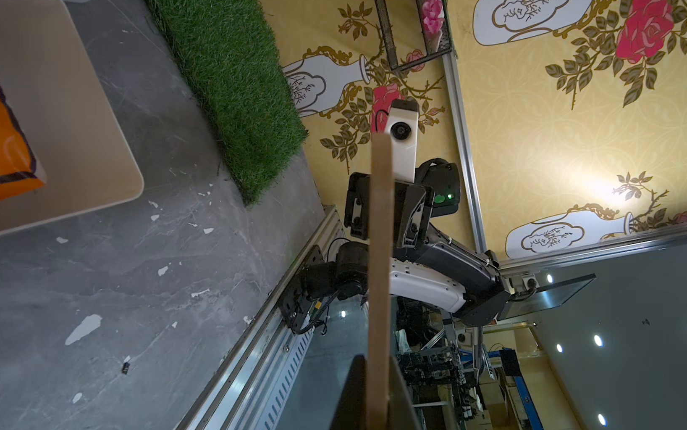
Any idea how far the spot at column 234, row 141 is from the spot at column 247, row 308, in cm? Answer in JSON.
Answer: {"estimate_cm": 23.4}
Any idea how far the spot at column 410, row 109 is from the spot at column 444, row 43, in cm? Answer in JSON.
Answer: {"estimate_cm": 35.4}
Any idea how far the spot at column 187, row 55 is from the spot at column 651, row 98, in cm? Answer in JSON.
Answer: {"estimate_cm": 95.3}
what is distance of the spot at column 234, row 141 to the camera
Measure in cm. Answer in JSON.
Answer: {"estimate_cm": 44.8}
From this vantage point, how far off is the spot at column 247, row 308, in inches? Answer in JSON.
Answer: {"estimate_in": 16.4}
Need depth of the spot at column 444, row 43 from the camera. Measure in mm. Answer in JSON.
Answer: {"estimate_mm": 546}
